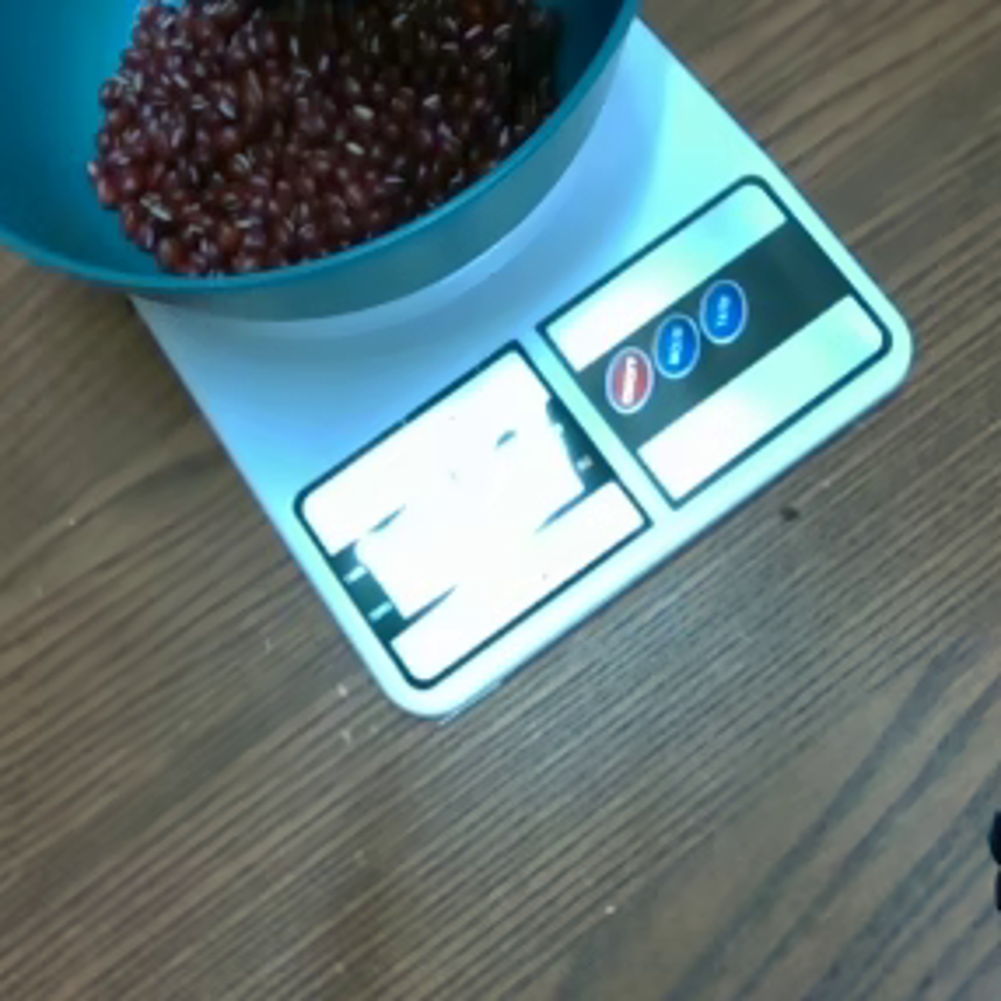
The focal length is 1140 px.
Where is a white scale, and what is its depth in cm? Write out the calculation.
Position in the image: (526, 421)
Endpoints: (273, 522), (794, 187)
Size in pixels = √((794 − 273)² + (522 − 187)²) = 619 px
True size ≈ 15.3 cm
Distance from the camera = focal length × true size ÷ size in pixels = 1140 × 15.3 ÷ 619 = 28.2 cm
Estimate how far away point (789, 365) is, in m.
0.272
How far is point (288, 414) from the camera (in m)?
0.282
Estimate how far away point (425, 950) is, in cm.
25.7
